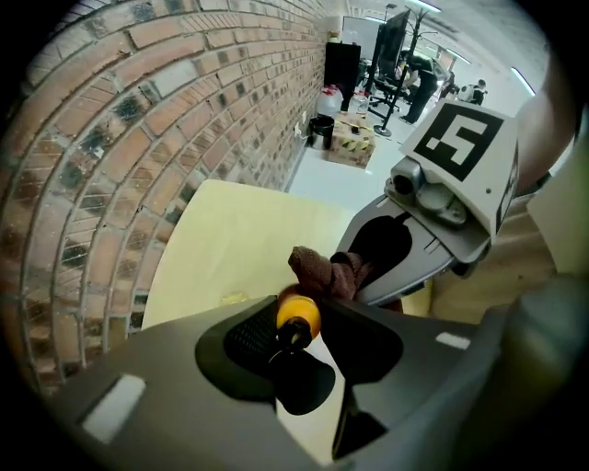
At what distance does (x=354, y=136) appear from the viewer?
1072 mm

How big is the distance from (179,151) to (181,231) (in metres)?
0.194

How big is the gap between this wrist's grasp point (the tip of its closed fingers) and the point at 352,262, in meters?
0.048

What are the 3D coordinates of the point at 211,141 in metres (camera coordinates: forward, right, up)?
(0.323, -0.246, 0.259)

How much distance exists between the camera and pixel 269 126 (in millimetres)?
590

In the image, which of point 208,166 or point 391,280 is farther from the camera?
point 208,166

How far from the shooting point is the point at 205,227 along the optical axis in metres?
0.286

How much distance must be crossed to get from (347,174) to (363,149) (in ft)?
0.919

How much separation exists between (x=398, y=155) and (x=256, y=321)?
217.6 cm

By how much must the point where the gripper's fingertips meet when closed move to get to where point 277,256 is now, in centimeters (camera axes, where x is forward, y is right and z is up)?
(14.6, -4.3, 0.6)

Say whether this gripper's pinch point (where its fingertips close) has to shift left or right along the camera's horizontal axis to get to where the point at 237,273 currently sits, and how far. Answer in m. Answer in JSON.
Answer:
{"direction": "left", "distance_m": 0.119}

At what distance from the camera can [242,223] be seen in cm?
28.5

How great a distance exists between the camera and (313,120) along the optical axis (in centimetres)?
121.0

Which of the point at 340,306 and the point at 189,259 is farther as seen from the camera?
the point at 189,259

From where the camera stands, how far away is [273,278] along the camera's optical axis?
0.791 ft

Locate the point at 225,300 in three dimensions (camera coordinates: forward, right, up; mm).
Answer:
(226, -133, -130)

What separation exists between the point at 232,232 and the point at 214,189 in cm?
14.3

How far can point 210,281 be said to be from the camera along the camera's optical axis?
24.1cm

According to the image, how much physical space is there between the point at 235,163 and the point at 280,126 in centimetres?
45.3

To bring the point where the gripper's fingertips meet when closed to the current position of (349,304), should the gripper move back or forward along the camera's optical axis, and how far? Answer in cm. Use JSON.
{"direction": "back", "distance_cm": 3.2}

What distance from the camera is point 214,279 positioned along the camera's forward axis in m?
0.243

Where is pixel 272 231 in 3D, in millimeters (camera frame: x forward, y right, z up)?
(275, -47, -1)

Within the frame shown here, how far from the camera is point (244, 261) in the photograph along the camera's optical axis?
0.254 meters

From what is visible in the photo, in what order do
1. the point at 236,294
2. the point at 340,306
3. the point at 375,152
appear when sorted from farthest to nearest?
the point at 375,152
the point at 236,294
the point at 340,306

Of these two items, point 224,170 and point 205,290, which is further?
point 224,170

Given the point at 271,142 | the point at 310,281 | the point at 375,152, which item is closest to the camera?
the point at 310,281
